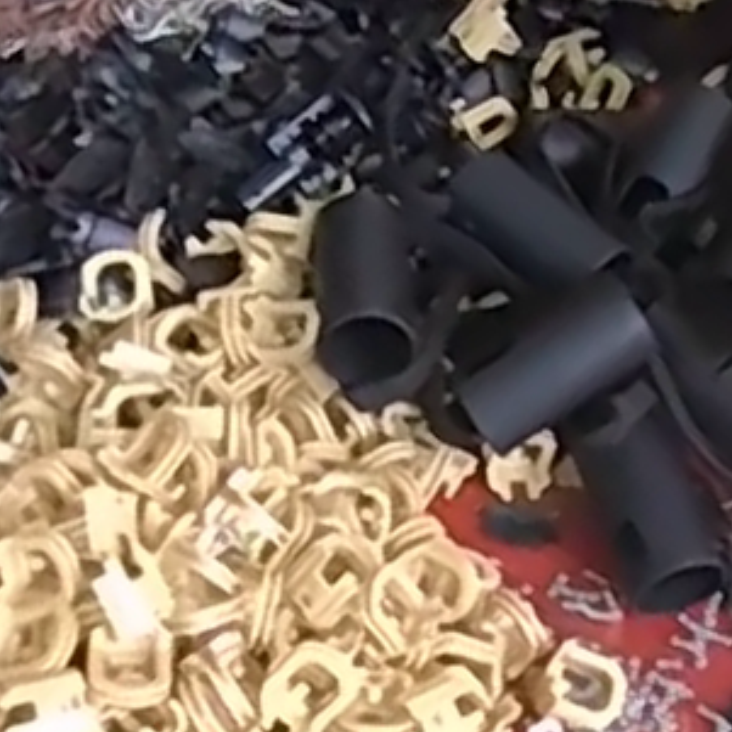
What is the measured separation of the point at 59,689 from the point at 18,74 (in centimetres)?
26.1

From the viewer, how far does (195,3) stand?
570 millimetres

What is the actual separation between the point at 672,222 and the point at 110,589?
21.6 cm

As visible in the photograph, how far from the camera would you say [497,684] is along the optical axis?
0.419 meters

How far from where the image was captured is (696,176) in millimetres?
480

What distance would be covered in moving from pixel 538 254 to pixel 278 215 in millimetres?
89

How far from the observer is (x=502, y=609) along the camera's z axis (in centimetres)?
43.6

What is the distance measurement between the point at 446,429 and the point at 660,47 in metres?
0.209

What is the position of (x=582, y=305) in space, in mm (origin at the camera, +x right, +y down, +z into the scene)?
(67, -19, 441)

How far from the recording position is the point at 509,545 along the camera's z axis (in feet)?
1.504

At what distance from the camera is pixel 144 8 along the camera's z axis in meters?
0.568

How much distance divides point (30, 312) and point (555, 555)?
0.600 feet

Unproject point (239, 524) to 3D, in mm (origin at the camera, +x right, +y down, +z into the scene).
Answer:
(-36, 45, 424)

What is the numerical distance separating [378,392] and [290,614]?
7.3 cm

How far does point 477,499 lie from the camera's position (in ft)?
1.542

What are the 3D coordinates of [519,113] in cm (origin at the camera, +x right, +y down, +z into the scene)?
(5.7, -9.4, 53.2)

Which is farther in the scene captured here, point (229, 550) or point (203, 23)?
point (203, 23)

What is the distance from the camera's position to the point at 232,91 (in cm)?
53.9

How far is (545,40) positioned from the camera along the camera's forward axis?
1.825ft
